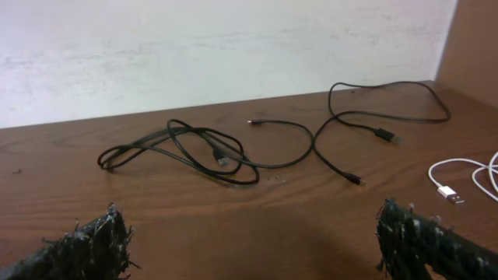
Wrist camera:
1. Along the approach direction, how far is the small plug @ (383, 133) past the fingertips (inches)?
Still 13.0 in.
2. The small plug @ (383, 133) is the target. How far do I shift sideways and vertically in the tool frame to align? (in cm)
It's 23.4 cm to the right and 10.1 cm down in the gripper's frame.
